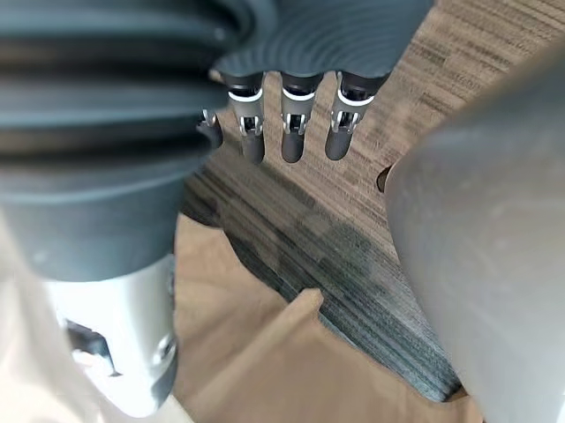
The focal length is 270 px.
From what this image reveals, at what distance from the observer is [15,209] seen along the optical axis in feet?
0.16

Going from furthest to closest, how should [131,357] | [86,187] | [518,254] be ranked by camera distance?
[518,254]
[131,357]
[86,187]

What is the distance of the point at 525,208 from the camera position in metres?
0.09

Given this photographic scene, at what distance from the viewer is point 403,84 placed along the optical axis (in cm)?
56.3

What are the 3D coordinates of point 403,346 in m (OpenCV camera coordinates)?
(0.303, 0.298, 0.632)

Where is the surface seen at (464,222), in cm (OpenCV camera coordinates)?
(7.8, 0.0, 10.9)

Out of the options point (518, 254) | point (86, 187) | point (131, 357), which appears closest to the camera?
point (86, 187)

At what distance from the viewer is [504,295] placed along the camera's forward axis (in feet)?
0.31

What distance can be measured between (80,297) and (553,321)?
0.13 meters

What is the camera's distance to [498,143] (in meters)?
0.10

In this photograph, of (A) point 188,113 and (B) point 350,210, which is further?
(B) point 350,210

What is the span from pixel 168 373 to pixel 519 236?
123 mm

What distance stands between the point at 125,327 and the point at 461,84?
2.210ft

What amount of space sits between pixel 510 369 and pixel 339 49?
126mm

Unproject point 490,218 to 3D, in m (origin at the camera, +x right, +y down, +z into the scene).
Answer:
(0.081, -0.001, 0.100)

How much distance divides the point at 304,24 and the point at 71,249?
0.07 metres

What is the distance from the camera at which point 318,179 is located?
0.67 metres

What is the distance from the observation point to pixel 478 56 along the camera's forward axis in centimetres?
50.3

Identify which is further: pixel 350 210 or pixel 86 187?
pixel 350 210

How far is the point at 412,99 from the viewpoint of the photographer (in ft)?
1.83

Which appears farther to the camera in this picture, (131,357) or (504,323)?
(504,323)

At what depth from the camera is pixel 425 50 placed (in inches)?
21.16

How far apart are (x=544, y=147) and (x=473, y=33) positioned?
60.9 centimetres
